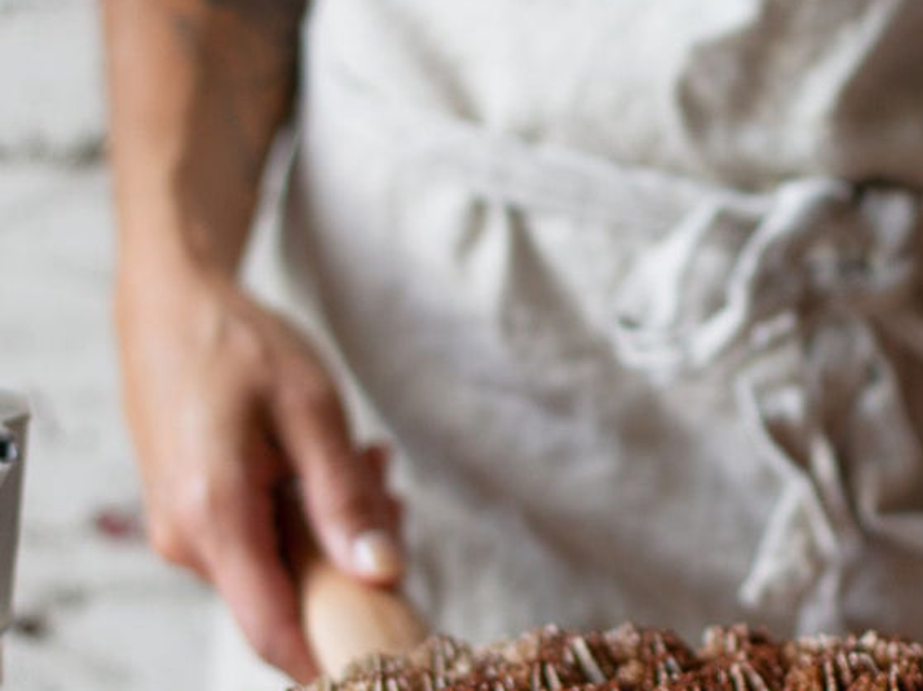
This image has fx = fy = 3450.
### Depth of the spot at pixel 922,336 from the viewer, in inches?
50.6 inches.

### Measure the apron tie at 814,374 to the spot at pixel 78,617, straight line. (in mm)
565 millimeters.

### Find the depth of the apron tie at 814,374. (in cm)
128.2 centimeters.

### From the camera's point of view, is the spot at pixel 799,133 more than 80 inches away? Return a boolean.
False

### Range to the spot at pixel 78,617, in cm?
172.1 centimeters.

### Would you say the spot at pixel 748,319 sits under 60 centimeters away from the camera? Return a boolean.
False

